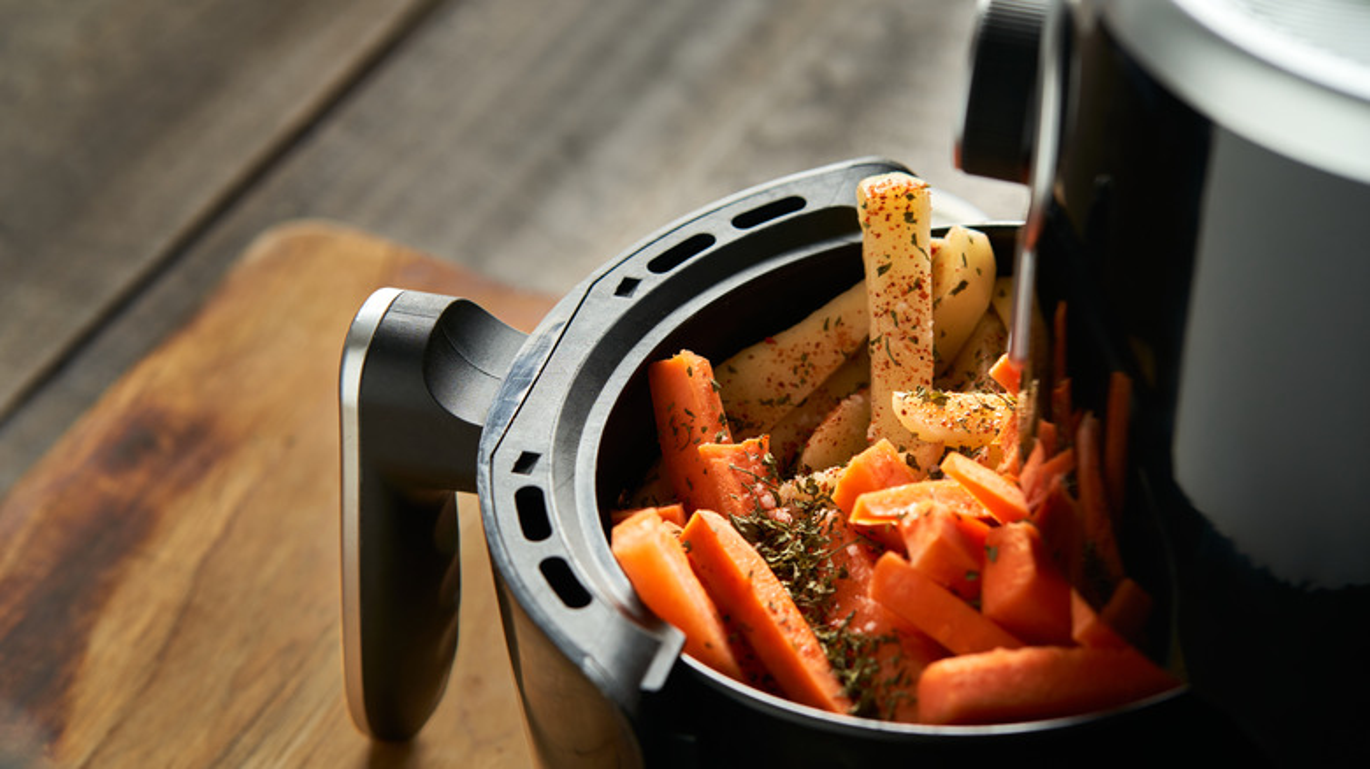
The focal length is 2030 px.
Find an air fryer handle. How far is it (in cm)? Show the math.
Position in the image: (410, 492)
Edges: (385, 738), (427, 295)
Span in pixels = sqrt((427 - 385)^2 + (738 - 295)^2) = 445 px
Actual span ≈ 11.9 cm
Distance from the camera = focal length * actual span / span in pixels = 2030 * 11.9 / 445 = 54.3 cm
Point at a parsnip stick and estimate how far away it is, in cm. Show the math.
Position in the image: (900, 299)
Edges: (896, 172), (921, 467)
Span in pixels = sqrt((921 - 896)^2 + (467 - 172)^2) = 296 px
Actual span ≈ 7.6 cm
Distance from the camera = focal length * actual span / span in pixels = 2030 * 7.6 / 296 = 52.1 cm
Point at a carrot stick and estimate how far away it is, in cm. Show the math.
Position in the image: (1035, 683)
Edges: (919, 694), (1174, 676)
Span in pixels = sqrt((1174 - 919)^2 + (694 - 676)^2) = 256 px
Actual span ≈ 5.5 cm
Distance from the camera = focal length * actual span / span in pixels = 2030 * 5.5 / 256 = 43.6 cm
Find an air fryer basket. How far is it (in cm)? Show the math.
Position in the image: (575, 483)
Edges: (343, 385), (1228, 743)
Span in pixels = sqrt((1228 - 343)^2 + (743 - 385)^2) = 955 px
Actual span ≈ 24.6 cm
Distance from the camera = focal length * actual span / span in pixels = 2030 * 24.6 / 955 = 52.3 cm
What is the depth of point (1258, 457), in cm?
40.5
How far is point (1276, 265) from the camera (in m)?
0.39
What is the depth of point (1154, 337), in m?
0.41
